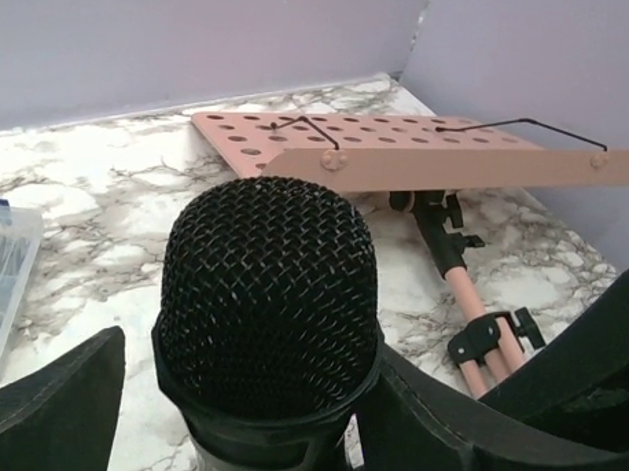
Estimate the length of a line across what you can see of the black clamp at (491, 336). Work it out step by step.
Real size ≈ 7.2 cm
Endpoints: (448, 348), (537, 324)
Size in pixels = √((537 − 448)² + (348 − 324)²) = 92 px
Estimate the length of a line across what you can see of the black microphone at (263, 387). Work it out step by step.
Real size ≈ 4.4 cm
Endpoints: (159, 387), (372, 387)
Size in pixels = 372 − 159 = 213 px
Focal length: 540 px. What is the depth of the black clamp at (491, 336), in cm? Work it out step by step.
Depth = focal length × real size ÷ size in pixels = 540 × 7.2 ÷ 92 = 42.3 cm
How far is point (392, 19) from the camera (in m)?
0.74
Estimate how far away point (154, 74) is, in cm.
59.8
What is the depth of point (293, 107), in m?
0.68
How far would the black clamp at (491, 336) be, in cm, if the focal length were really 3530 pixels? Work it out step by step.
Depth = focal length × real size ÷ size in pixels = 3530 × 7.2 ÷ 92 = 276.3 cm
